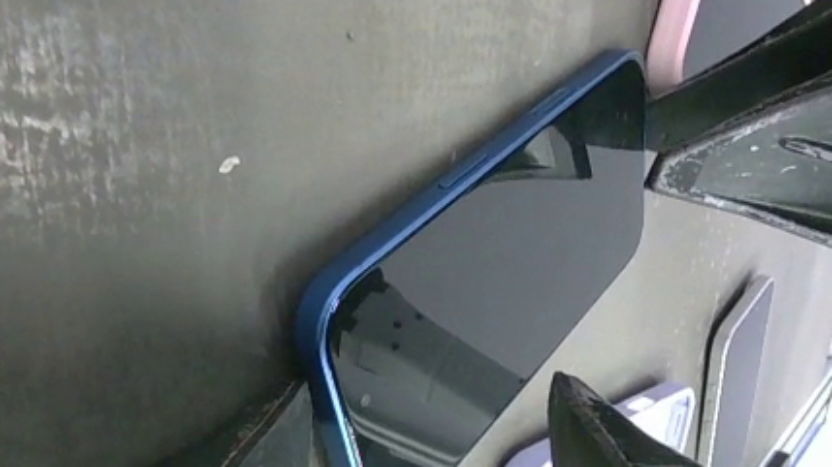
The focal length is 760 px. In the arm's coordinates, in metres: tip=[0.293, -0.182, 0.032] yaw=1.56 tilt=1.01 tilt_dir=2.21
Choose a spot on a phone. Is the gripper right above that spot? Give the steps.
Phone: at (429, 324)
Going straight down, the gripper lands at: (376, 378)
Error right in the image ~ 0.018 m
Error up in the image ~ 0.006 m
Image right, in the arm's axes = (cos(yaw), sin(yaw)) = (cos(1.56), sin(1.56)) = (0.011, 1.000)
Image up, in the arm's axes = (-sin(yaw), cos(yaw)) = (-1.000, 0.011)
Move = error right * image right + error up * image up = 0.018 * (0.011, 1.000) + 0.006 * (-1.000, 0.011) = (-0.006, 0.018) m
Target = tip + move = (0.293, -0.182) + (-0.006, 0.018) = (0.287, -0.164) m
Distance to move = sqrt((-0.006)**2 + 0.018**2) = 0.019 m
Lined up (within 0.02 m)? 0.019 < 0.02, so yes
